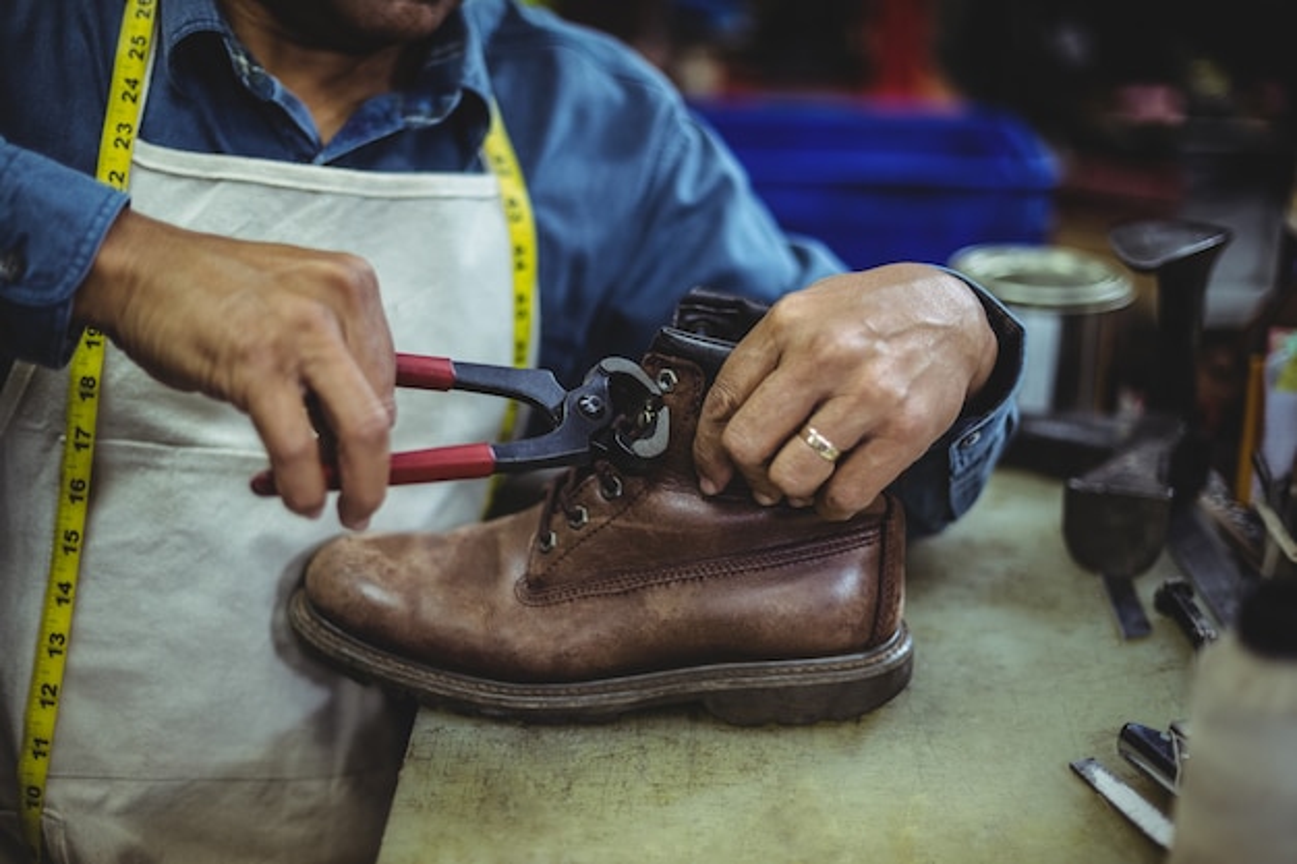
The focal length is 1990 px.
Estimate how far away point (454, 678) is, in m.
1.032
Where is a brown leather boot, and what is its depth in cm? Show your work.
Position in the image: (626, 597)
Edge pixels: (291, 603), (900, 591)
Span in the image = √((900 − 291)² + (603 − 591)²) = 609 px
Real span ≈ 31.4 cm
Distance = focal length × real span ÷ span in the image = 1990 × 31.4 ÷ 609 = 102.6 cm
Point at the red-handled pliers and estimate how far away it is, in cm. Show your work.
Position in the image: (572, 417)
Edge pixels: (253, 479), (664, 409)
Span in the image = √((664 − 253)² + (479 − 409)²) = 417 px
Real span ≈ 20.9 cm
Distance = focal length × real span ÷ span in the image = 1990 × 20.9 ÷ 417 = 99.7 cm
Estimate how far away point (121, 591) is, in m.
1.101
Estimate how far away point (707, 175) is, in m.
1.263
